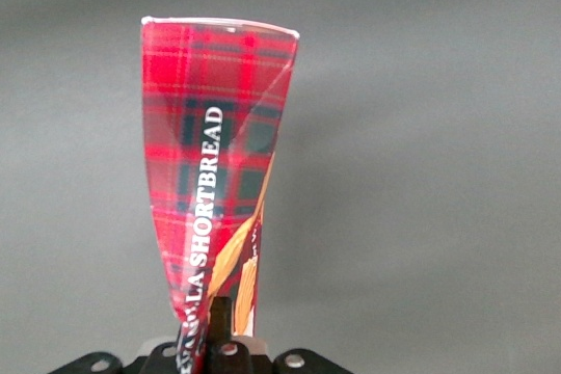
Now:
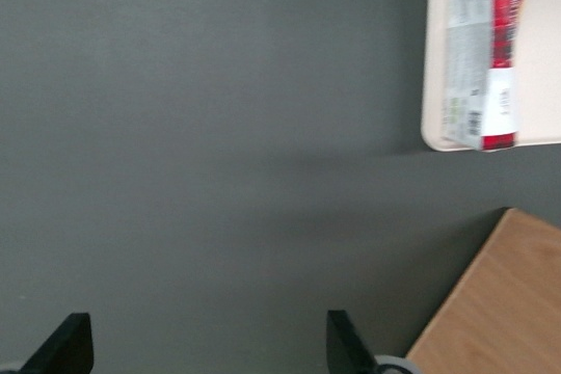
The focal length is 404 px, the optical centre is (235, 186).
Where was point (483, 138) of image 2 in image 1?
out of view
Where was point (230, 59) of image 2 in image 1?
[439, 131]
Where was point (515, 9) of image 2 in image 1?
out of view
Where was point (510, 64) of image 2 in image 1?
out of view
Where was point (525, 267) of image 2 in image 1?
out of view
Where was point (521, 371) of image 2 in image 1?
out of view
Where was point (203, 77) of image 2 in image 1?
[408, 160]
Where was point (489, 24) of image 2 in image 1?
out of view
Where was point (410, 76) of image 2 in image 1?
out of view
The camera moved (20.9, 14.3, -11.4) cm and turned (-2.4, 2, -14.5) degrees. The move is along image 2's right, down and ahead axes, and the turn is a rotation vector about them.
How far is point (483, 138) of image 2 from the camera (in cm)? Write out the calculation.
In image 1: out of view, so can't triangulate
Depth by eye ~ 44.9 cm
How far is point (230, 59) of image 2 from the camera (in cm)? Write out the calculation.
In image 1: (439, 131)
Lens distortion: small
With the camera's turn undone = (439, 131) rotated by (2.4, -2, 14.5) degrees = (432, 165)
Parallax in x = 432 - 230 = 202 px
Pixels from centre = 432 - 235 = 197 px
Depth = (focal length * move right - pixels from centre * move ahead) / parallax = (404 * 20.9 - 197 * (-11.4)) / 202 = (8443.6 - (-2245.8)) / 202 = 10689.4 / 202 = 52.9 cm
